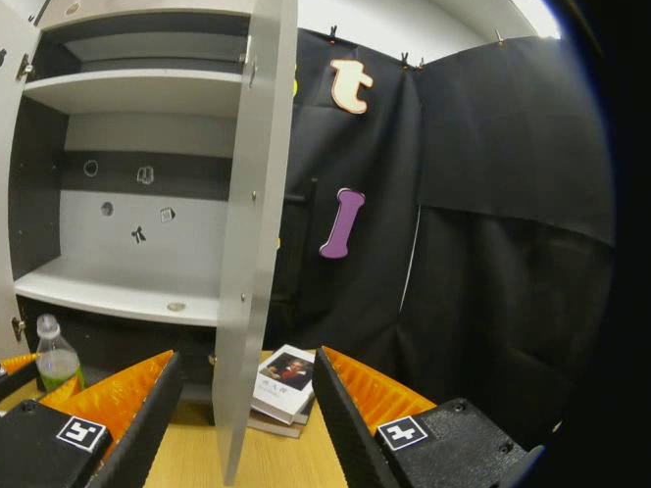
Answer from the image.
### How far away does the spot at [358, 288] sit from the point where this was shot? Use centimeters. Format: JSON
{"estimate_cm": 119.8}

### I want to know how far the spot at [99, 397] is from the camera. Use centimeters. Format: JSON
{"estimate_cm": 7.4}

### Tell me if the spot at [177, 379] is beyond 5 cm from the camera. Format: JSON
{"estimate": true}

